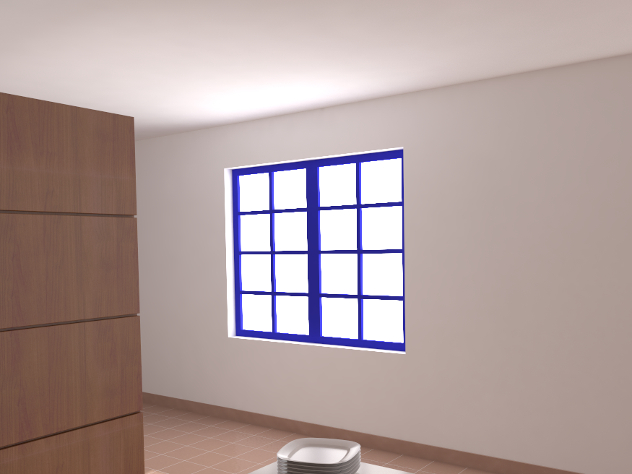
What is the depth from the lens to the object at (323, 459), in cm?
187.2
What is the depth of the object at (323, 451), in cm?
187.1
